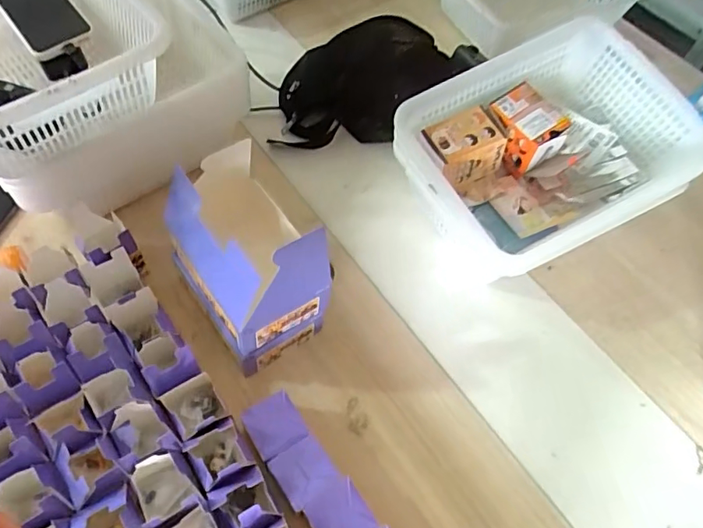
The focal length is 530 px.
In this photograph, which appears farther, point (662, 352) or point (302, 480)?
point (662, 352)

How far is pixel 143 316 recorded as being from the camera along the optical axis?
0.65 m

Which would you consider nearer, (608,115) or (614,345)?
(614,345)

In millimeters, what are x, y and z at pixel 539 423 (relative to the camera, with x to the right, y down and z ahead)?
(235, 200, 672)

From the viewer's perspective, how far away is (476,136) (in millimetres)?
731

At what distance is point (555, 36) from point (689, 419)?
544 mm

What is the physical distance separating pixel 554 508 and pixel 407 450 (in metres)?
0.18

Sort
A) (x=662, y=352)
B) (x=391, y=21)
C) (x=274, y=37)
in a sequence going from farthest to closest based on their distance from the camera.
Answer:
(x=274, y=37) → (x=391, y=21) → (x=662, y=352)

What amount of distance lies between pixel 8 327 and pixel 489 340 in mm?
600

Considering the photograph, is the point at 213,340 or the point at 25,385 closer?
the point at 25,385

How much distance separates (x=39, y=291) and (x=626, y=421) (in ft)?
2.40

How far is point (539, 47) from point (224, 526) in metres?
0.73

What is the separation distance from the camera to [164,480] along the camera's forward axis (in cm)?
55.7

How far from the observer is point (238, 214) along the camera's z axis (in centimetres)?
60.2

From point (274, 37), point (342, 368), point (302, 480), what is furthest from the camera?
point (274, 37)

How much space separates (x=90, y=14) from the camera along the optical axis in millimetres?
680

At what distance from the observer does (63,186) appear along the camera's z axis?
64.0 centimetres

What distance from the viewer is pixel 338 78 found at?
94.4 cm

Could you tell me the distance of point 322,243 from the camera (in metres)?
0.55

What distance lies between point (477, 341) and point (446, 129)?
0.29 metres

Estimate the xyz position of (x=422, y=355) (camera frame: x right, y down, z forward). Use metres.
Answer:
(0.091, 0.118, 0.685)

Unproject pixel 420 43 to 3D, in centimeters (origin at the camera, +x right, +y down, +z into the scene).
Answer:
(11.7, -38.0, 95.2)

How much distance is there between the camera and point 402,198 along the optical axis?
0.80 meters
